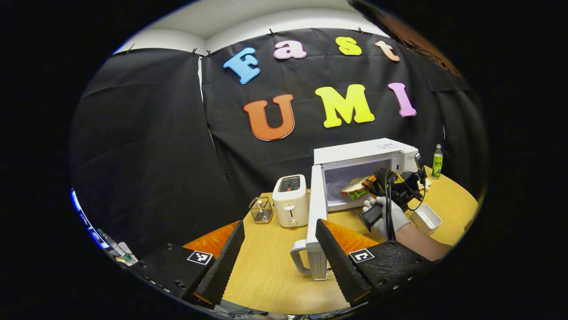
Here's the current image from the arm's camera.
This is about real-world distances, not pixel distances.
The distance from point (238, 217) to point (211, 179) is 14in.
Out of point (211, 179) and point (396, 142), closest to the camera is point (396, 142).
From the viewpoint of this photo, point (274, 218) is 21in away.
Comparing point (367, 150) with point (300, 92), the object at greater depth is point (300, 92).
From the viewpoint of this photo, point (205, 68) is 27in away.
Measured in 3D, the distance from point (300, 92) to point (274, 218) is 30in.
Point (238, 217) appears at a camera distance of 34in.
